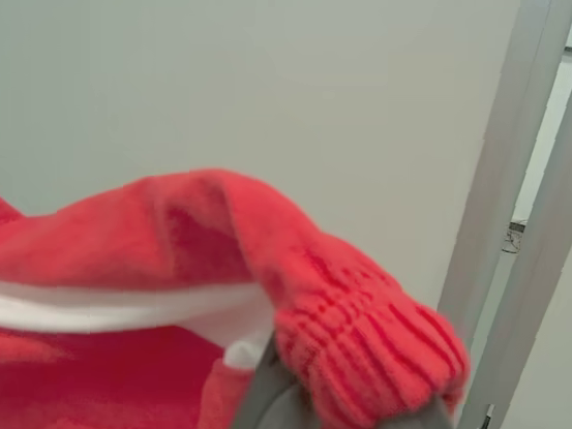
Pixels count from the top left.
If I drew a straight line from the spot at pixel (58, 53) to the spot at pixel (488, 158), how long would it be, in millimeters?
394 millimeters

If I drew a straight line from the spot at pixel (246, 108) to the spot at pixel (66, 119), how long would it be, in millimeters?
190 millimeters

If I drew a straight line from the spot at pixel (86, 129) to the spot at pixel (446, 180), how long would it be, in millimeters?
335 millimeters

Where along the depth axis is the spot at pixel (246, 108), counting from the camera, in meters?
0.439 meters

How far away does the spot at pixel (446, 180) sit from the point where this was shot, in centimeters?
40.7 centimeters

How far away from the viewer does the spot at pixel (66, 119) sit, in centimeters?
50.9 centimeters

